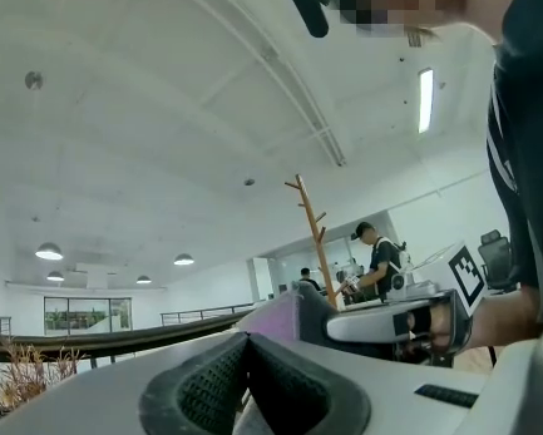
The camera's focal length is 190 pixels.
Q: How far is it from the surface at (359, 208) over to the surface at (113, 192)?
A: about 5.17 m
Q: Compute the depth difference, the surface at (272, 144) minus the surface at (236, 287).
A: about -1.45 m
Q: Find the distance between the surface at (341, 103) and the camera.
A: about 2.75 m
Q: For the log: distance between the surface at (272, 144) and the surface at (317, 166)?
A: about 1.34 m
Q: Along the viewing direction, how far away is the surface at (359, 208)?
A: about 3.74 m
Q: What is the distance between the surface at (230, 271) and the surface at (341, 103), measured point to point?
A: about 4.60 m
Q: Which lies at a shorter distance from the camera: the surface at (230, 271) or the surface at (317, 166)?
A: the surface at (317, 166)
